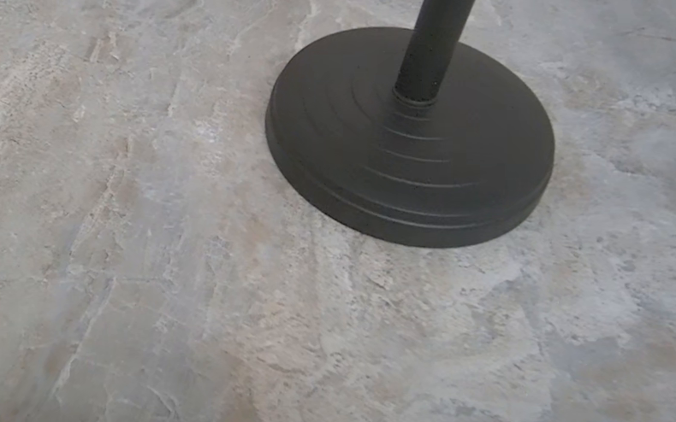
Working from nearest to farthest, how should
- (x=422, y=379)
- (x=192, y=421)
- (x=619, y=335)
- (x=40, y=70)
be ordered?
1. (x=192, y=421)
2. (x=422, y=379)
3. (x=619, y=335)
4. (x=40, y=70)

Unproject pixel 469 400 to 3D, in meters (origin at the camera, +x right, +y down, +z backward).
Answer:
(0.036, 0.053, -0.198)

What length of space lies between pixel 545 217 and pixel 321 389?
0.112 meters

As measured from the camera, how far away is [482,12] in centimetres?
32.9

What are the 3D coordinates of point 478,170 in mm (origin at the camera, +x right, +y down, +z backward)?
(49, -15, -241)

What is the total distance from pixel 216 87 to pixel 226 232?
7.9 centimetres

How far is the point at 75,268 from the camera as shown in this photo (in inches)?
7.55

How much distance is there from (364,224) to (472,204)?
0.126ft

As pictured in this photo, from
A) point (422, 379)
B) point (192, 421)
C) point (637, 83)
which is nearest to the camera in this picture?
point (192, 421)

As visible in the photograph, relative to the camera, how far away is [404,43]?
28.2 cm

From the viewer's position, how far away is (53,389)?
166 mm

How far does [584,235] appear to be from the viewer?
0.802 feet

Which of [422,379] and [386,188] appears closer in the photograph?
[422,379]

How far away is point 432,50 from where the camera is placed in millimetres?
244

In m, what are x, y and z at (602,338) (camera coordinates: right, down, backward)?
(0.079, 0.037, -0.220)

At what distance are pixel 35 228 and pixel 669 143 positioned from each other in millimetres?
258

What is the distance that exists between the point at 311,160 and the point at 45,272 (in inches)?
4.29

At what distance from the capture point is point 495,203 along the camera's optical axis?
9.23 inches

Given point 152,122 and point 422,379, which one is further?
point 152,122

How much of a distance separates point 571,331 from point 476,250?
0.036 m

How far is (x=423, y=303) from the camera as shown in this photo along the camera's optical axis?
0.702 feet

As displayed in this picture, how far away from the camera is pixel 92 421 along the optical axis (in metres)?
0.164

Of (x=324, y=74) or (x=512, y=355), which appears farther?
(x=324, y=74)
